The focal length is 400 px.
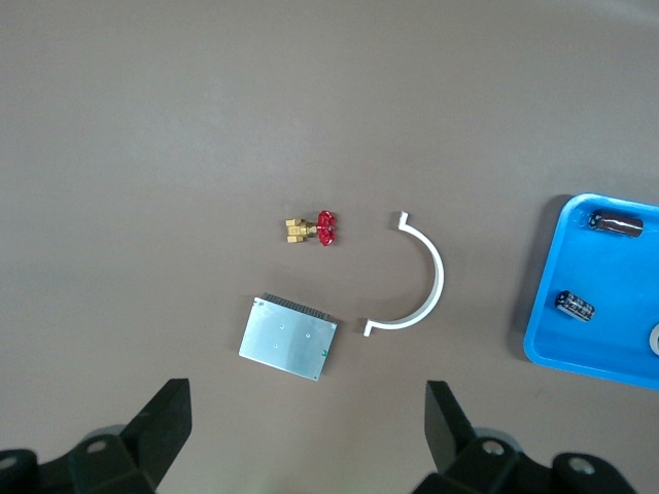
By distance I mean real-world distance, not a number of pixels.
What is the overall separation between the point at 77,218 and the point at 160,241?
5.47 inches

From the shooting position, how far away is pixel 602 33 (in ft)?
1.817

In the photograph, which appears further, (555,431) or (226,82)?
(555,431)

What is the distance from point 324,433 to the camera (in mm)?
666

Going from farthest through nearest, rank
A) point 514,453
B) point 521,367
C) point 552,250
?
point 521,367 → point 552,250 → point 514,453

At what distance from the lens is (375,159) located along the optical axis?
0.596 metres

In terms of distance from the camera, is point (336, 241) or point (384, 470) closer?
point (336, 241)

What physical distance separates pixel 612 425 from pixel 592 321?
18.0 cm

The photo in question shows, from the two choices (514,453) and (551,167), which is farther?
(551,167)

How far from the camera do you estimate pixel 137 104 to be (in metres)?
0.603

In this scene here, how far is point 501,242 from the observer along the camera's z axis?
0.604 meters

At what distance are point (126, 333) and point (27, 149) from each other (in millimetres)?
329

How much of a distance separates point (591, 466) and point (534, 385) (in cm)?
62.3

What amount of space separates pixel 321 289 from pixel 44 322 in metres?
0.471

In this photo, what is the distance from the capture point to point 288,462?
0.677m

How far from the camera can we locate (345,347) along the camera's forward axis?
642 mm

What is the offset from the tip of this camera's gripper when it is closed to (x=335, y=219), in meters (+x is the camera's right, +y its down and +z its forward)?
(0.014, -0.111, 0.448)

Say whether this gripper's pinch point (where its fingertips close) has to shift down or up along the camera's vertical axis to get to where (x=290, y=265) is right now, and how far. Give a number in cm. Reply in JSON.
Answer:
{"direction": "up", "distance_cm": 4.1}

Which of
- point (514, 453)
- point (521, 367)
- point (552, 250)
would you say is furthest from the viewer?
point (521, 367)

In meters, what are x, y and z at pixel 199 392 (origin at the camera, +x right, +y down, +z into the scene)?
(-0.224, 0.238, 0.668)

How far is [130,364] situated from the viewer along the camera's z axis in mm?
667

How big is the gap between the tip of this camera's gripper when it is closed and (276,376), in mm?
519

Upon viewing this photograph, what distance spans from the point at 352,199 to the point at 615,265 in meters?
0.410

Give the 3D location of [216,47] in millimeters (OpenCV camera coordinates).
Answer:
(-171, -300, 584)

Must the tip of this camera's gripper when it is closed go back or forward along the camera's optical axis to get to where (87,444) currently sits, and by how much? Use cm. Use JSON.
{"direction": "back", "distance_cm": 6.1}

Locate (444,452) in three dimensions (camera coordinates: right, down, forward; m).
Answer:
(0.035, 0.063, 0.124)

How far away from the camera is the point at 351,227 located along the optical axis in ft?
2.011
